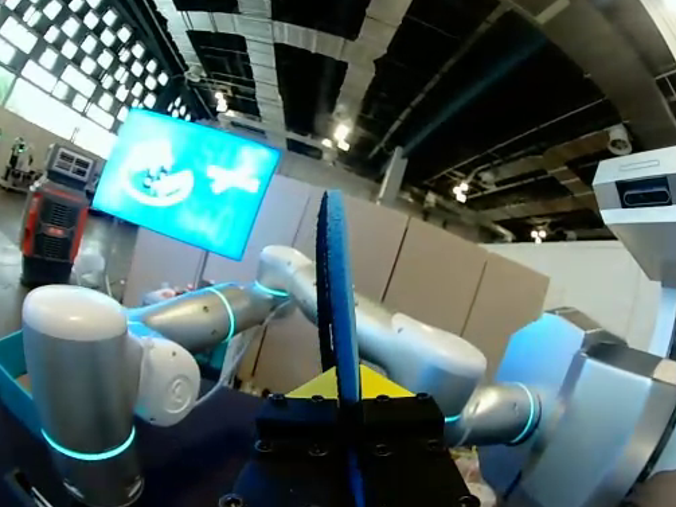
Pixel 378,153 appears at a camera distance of 331.4 in.
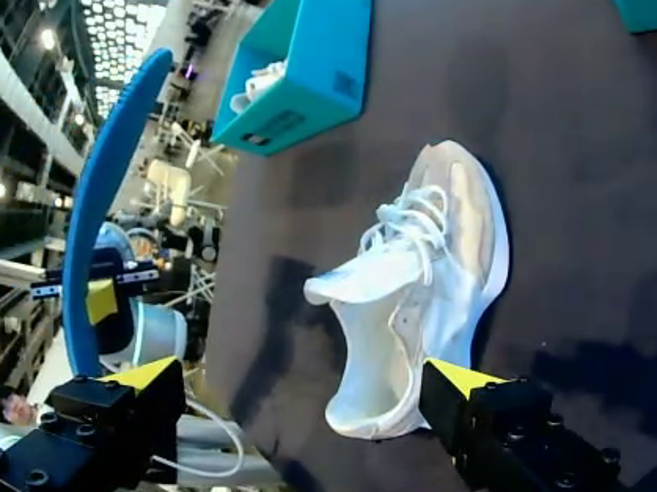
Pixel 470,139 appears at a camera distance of 12.8 in.
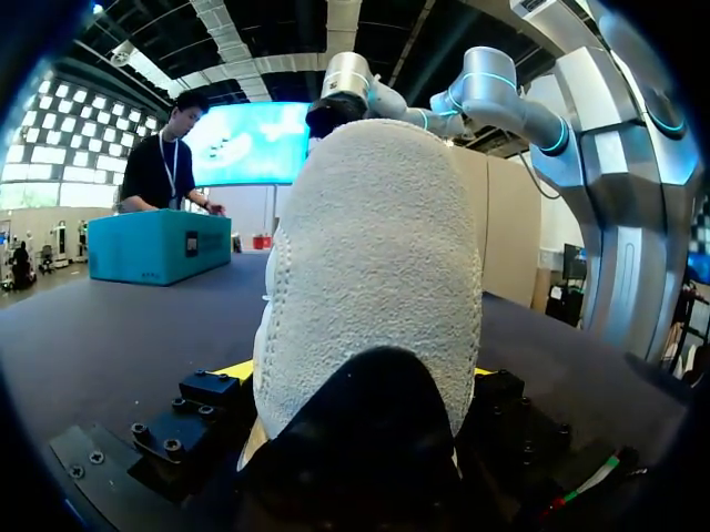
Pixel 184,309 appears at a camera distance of 9.5 in.
